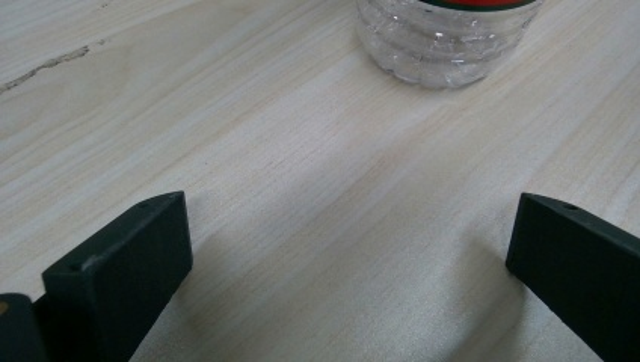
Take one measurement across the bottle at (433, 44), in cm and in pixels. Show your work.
Physical size ≈ 5.4 cm
Edge pixels: (363, 44), (516, 44)
Size in the image = 516 − 363 = 153 px
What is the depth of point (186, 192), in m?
0.107
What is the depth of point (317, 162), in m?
0.112
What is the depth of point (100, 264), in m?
0.054
